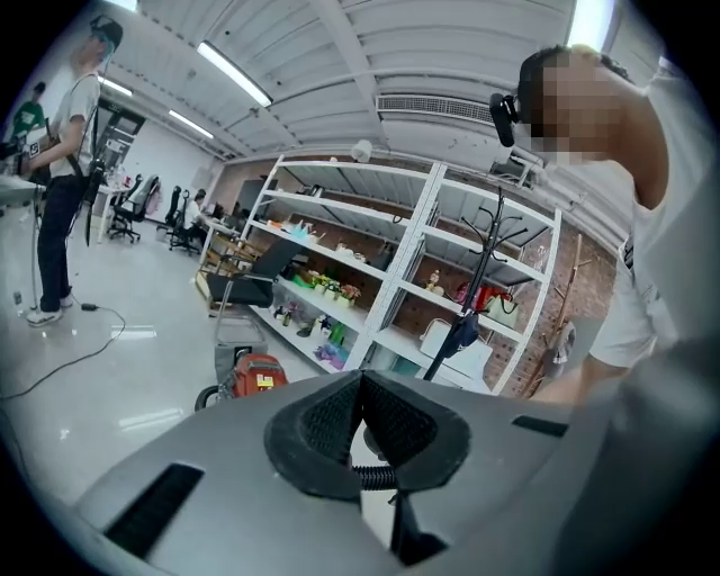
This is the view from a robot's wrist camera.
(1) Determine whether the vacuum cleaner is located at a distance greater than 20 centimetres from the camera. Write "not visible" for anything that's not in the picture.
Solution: yes
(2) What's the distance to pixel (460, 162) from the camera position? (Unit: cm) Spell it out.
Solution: one hundred fifty-three centimetres
